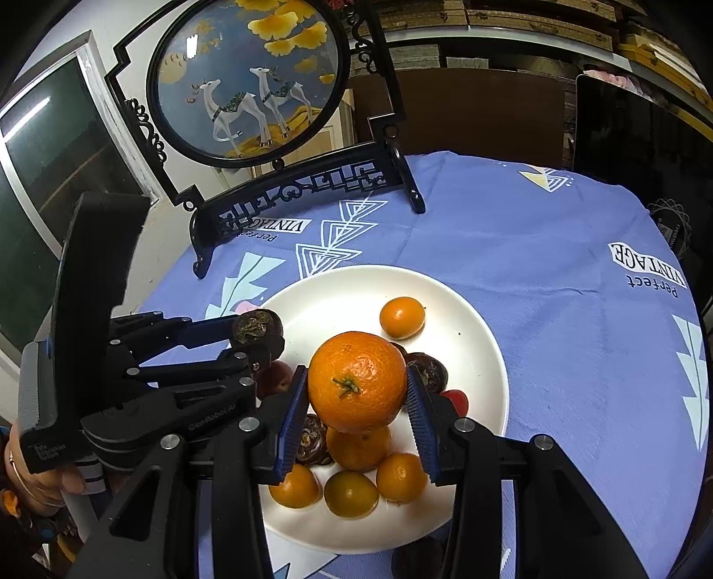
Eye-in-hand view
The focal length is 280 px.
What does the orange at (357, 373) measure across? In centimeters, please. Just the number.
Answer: 3.9
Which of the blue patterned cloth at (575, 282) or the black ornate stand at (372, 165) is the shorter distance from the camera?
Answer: blue patterned cloth
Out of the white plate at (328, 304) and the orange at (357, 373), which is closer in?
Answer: orange
